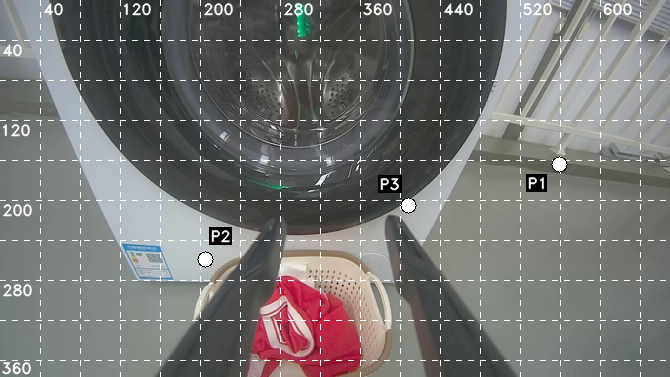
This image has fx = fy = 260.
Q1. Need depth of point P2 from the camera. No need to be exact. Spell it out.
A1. Fifty-two centimetres

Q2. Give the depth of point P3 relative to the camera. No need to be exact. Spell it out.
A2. Forty-eight centimetres

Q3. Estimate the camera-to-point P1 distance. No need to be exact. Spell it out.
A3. One hundred thirty-one centimetres

